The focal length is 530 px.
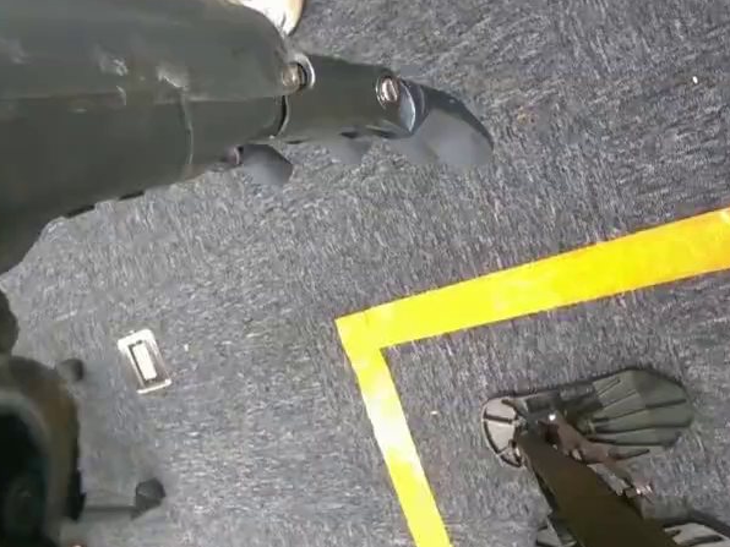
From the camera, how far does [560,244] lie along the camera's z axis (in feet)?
2.05

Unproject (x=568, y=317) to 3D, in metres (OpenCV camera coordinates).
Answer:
(0.245, 0.053, 0.634)

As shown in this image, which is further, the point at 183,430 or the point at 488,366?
the point at 183,430

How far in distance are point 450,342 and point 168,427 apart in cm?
59.7

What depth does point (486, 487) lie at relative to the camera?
0.72 m

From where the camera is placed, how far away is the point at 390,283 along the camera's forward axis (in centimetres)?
73.5

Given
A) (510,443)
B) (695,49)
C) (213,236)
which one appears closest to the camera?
(695,49)

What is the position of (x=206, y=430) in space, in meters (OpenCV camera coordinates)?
(-0.288, 0.285, 0.945)

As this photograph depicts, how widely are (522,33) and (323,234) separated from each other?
362mm

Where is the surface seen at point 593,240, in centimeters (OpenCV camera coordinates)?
(26.2, -3.8, 60.7)

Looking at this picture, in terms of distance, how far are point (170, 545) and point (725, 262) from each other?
3.540ft

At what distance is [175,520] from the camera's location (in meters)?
1.03

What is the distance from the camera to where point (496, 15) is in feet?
2.01

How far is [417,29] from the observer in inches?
25.89

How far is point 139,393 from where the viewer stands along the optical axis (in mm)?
1008

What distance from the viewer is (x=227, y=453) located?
0.93 m

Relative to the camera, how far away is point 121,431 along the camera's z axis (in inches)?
41.37

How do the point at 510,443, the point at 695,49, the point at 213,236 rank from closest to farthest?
1. the point at 695,49
2. the point at 510,443
3. the point at 213,236

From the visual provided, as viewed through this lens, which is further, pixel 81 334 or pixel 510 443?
pixel 81 334

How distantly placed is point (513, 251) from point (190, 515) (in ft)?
2.63

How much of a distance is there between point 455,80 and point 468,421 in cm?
44.5

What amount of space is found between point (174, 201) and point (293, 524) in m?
0.59

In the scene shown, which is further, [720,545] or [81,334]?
[81,334]
